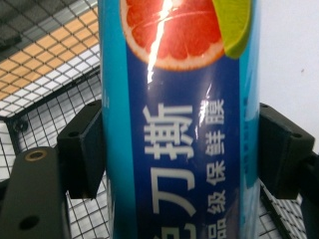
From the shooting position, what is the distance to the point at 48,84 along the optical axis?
0.230 m

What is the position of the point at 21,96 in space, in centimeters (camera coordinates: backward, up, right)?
(-23.3, 2.5, -14.9)

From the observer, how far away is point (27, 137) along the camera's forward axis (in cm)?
23.3

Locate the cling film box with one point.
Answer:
[180, 129]

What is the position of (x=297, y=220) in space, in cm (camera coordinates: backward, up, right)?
(-17.7, -8.4, 11.5)

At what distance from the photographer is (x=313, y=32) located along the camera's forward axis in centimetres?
20.1

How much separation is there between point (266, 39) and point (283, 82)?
1.78 inches

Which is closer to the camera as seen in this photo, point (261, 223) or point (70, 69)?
point (261, 223)

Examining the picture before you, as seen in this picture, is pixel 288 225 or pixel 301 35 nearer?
pixel 288 225

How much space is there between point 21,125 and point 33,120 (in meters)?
0.016

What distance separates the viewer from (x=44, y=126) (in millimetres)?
230

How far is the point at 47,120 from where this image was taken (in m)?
0.231

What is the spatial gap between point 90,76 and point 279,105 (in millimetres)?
188

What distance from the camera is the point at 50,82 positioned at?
0.755 ft

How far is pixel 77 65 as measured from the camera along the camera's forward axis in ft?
0.693

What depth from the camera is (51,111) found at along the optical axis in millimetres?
232

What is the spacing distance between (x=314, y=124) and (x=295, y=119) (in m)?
0.016
